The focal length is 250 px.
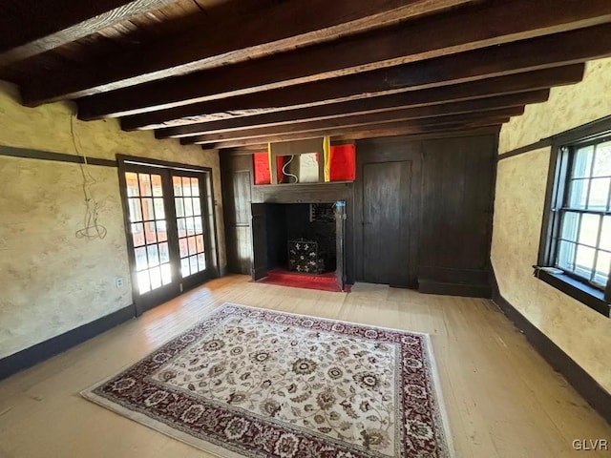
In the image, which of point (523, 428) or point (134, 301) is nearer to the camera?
point (523, 428)

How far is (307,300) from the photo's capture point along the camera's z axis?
12.5ft

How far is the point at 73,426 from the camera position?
68.1 inches

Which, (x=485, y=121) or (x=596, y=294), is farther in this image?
(x=485, y=121)

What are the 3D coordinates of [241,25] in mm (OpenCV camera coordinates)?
(-386, -1222, 1516)

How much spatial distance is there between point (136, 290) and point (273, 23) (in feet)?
11.4

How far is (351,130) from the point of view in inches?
135

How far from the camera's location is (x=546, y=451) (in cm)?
151

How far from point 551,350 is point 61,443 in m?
3.85

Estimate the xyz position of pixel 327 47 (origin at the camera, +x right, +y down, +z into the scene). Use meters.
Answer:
(0.16, -1.28, 1.77)

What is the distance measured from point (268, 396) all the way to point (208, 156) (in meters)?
4.07

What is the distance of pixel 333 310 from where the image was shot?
3.43 m

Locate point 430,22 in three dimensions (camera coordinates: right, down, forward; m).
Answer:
(0.75, -1.24, 1.52)

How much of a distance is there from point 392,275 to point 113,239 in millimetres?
4062

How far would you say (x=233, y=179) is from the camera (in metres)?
4.96

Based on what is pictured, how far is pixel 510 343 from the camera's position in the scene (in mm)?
2596

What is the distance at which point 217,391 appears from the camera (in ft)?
6.64

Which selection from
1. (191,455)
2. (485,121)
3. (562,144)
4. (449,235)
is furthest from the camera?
(449,235)

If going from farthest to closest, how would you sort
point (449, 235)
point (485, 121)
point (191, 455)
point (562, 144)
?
point (449, 235), point (485, 121), point (562, 144), point (191, 455)

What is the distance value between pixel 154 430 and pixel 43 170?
103 inches

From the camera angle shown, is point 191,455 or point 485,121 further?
point 485,121

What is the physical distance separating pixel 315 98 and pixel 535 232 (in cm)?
264

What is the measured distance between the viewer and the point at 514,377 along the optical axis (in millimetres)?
2123
